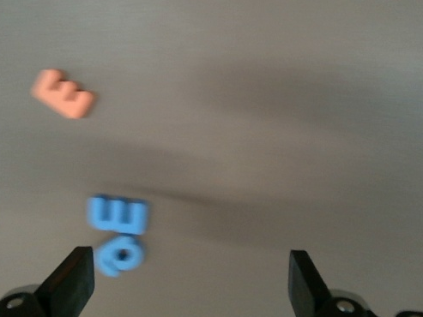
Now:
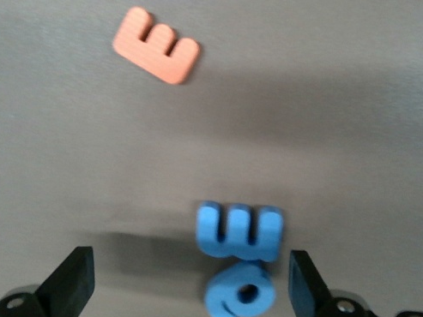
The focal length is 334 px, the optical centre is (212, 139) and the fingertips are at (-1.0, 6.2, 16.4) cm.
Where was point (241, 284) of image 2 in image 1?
[119, 248]
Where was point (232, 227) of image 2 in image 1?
[112, 211]
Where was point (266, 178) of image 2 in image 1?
[137, 181]
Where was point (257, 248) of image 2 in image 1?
[129, 226]
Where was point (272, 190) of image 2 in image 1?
[143, 188]
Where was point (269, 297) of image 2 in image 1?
[140, 258]
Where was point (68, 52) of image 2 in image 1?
out of view
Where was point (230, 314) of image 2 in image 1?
[114, 268]
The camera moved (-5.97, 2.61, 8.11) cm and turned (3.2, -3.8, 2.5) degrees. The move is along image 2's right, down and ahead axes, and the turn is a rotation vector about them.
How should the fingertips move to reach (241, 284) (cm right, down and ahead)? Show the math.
In image 1: (119, 248)
Lens distortion: small
Corrected for the turn = (119, 248) rotated by (-3.2, 3.8, -2.5) degrees = (146, 271)
Shift in x = 146 - 241 = -95 px
Pixels from centre = 146 - 212 = -66 px
Depth = (focal length × move right - pixels from centre × move ahead) / shift = (334 × (-5.97) - (-66) × 8.11) / (-95) = (-1993.98 - (-535.26)) / (-95) = -1458.72 / (-95) = 15.4 cm
Right of the camera = (x - centre x) × depth / focal length = (241 - 212) × 15.4 / 334 = 1.3 cm
Down from the camera = (y - centre y) × depth / focal length = (284 - 139) × 15.4 / 334 = 6.7 cm
From the fingertips = (right, down, depth) - fingertips = (1.3, 6.7, 15.4) - (-1.0, 6.2, 16.4) = (2.3, 0.5, -1.0) cm
Between the fingers? maybe
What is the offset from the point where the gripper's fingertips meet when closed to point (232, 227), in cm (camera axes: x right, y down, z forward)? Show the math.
In image 1: (112, 211)
Lens distortion: small
Corrected for the turn = (112, 211) rotated by (-3.2, 3.8, -2.5) degrees = (138, 233)
Shift in x = 138 - 232 = -94 px
Pixels from centre = 138 - 212 = -74 px
Depth = (focal length × move right - pixels from centre × move ahead) / shift = (334 × (-5.97) - (-74) × 8.11) / (-94) = (-1993.98 - (-600.14)) / (-94) = -1393.84 / (-94) = 14.8 cm
Right of the camera = (x - centre x) × depth / focal length = (232 - 212) × 14.8 / 334 = 0.9 cm
Down from the camera = (y - centre y) × depth / focal length = (227 - 139) × 14.8 / 334 = 3.9 cm
From the fingertips = (right, down, depth) - fingertips = (0.9, 3.9, 14.8) - (-1.0, 6.2, 16.4) = (1.9, -2.3, -1.6) cm
Between the fingers? no
